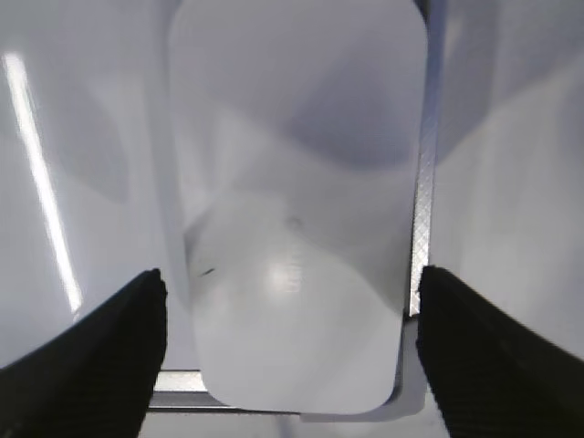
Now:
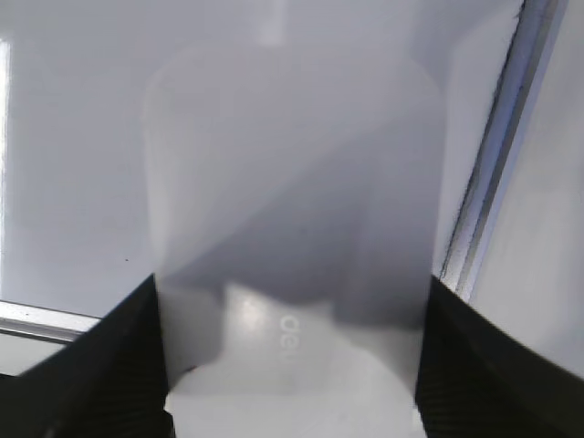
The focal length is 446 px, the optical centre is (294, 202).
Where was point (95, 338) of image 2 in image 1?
on the gripper
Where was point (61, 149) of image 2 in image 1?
out of view
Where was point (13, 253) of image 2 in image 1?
out of view
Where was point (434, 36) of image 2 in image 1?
out of view
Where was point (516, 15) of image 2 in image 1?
out of view
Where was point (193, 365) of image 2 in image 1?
moved
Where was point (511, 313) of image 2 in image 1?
[511, 259]
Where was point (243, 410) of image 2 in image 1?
out of view
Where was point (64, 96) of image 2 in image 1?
out of view
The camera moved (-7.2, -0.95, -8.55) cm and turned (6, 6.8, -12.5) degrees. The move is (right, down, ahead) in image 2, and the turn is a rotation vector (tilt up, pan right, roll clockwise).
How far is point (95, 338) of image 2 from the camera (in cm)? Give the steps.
Same point in image 1: it moves with the camera, so can't triangulate
Depth ≈ 8.4 cm
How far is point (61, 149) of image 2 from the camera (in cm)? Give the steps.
Same point in image 1: out of view, so can't triangulate
Depth ≈ 23.6 cm
